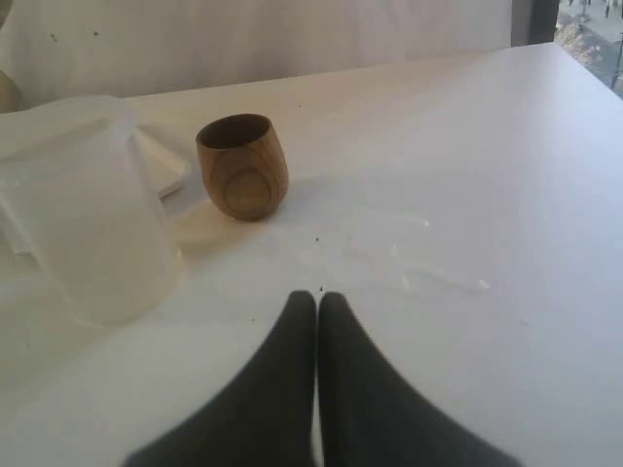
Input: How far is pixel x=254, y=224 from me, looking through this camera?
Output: 46.5 cm
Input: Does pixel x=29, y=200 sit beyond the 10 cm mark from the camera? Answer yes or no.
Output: Yes
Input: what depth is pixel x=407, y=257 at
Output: 39.0 cm
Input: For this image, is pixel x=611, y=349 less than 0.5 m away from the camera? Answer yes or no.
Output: Yes
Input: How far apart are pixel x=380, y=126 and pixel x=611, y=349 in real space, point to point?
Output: 36.7 cm
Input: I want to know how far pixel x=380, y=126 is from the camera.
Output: 59.3 cm
